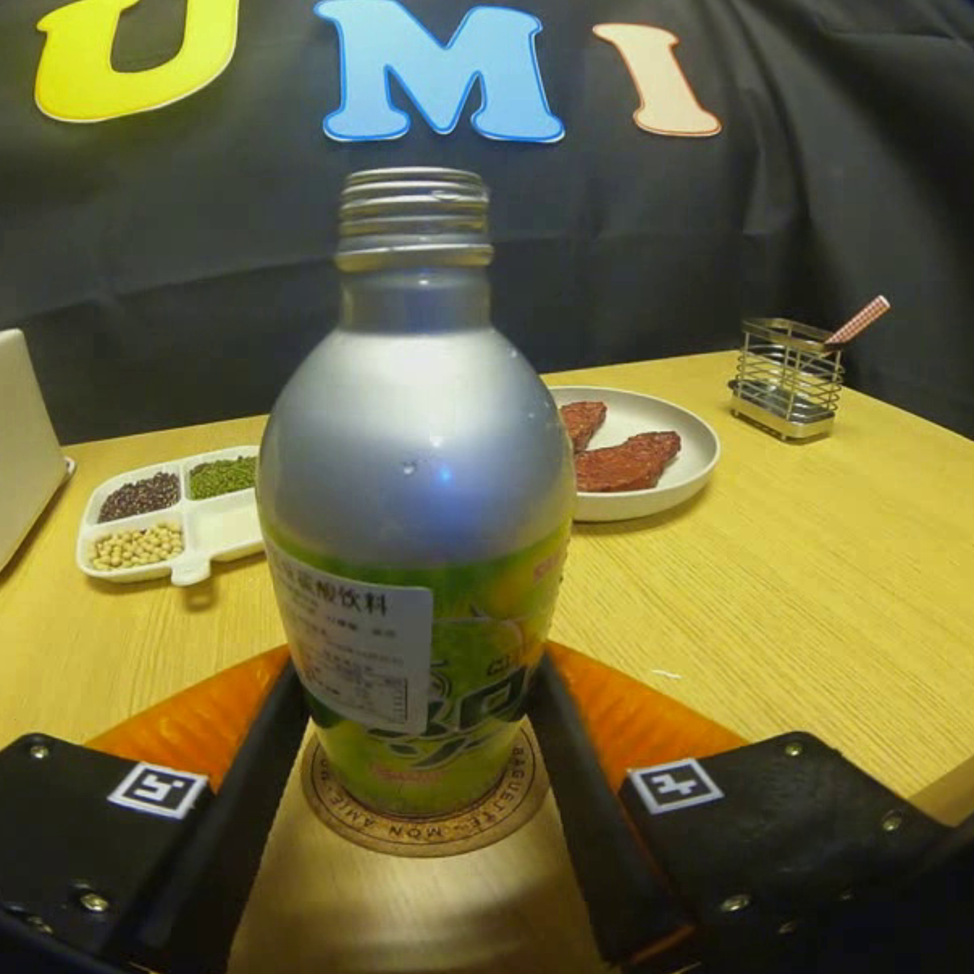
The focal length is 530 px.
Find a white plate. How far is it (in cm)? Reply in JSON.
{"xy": [637, 412], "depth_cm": 43.2}
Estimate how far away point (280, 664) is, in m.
0.131
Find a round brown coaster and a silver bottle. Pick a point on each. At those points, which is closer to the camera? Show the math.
Round brown coaster: pixel (507, 805), depth ≈ 13.3 cm
Silver bottle: pixel (414, 445), depth ≈ 8.1 cm
Comparison: 8.1 < 13.3
Closer to the camera: silver bottle
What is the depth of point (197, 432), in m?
0.497
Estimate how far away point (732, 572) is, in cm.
24.8
